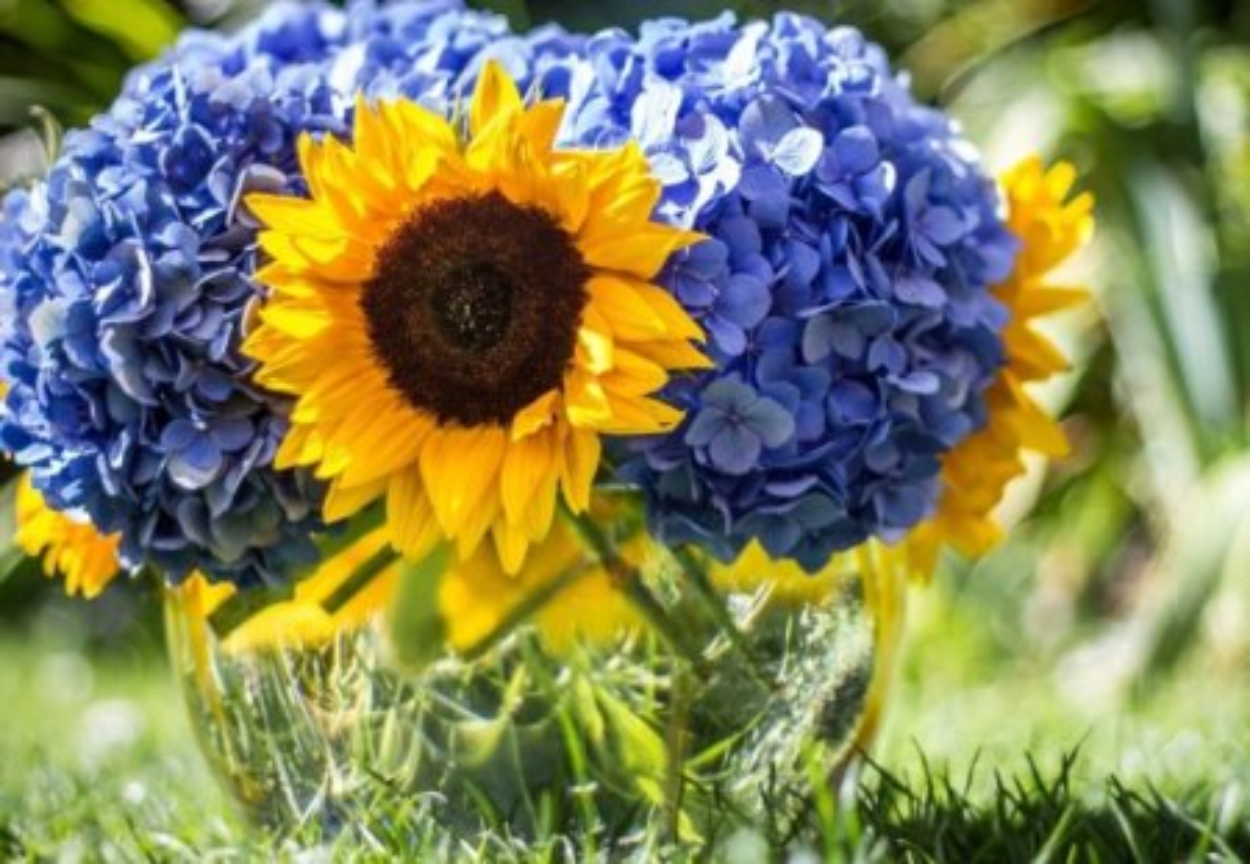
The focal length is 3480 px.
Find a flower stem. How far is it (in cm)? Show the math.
Location: (634, 587)
Endpoints: (570, 512), (698, 662)
Span in pixels = √((698 − 570)² + (662 − 512)²) = 197 px
Actual span ≈ 5.8 cm
Depth = focal length × actual span ÷ span in pixels = 3480 × 5.8 ÷ 197 = 102.5 cm
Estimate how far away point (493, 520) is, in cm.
99.9
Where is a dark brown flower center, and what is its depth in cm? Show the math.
Location: (476, 306)
Endpoints: (431, 412), (520, 206)
Span in pixels = √((520 − 431)² + (412 − 206)²) = 224 px
Actual span ≈ 6.4 cm
Depth = focal length × actual span ÷ span in pixels = 3480 × 6.4 ÷ 224 = 99.4 cm
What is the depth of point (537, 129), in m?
0.987
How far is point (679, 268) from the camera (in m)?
0.997
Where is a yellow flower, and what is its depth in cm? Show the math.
Location: (465, 320)
Endpoints: (420, 554), (498, 70)
Span in pixels = √((498 − 420)² + (554 − 70)²) = 490 px
Actual span ≈ 13.9 cm
Depth = focal length × actual span ÷ span in pixels = 3480 × 13.9 ÷ 490 = 98.7 cm
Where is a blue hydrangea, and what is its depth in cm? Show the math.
Location: (801, 276)
Endpoints: (751, 26), (856, 543)
Span in pixels = √((856 − 751)² + (543 − 26)²) = 528 px
Actual span ≈ 15.4 cm
Depth = focal length × actual span ÷ span in pixels = 3480 × 15.4 ÷ 528 = 101.5 cm
